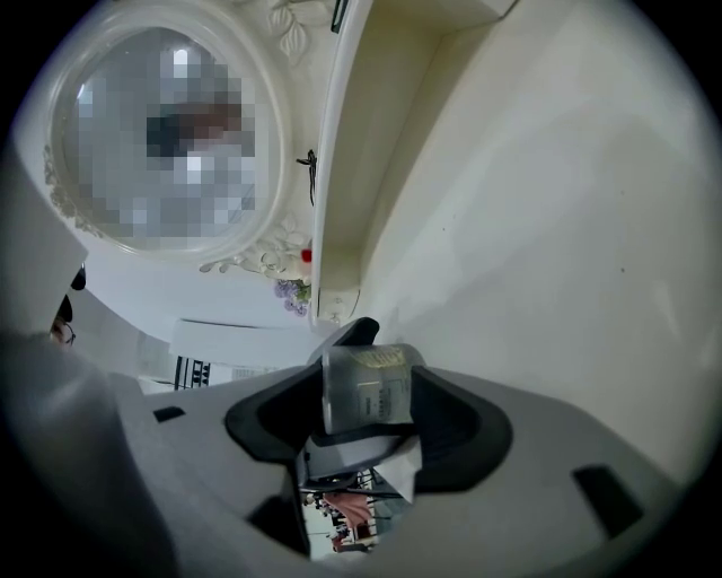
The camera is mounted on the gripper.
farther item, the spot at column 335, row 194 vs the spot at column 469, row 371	spot at column 335, row 194
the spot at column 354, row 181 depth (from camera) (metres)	0.22
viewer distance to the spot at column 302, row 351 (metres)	1.04
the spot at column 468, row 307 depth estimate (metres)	0.09
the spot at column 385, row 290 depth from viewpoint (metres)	0.21
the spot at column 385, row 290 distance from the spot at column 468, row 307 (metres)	0.13
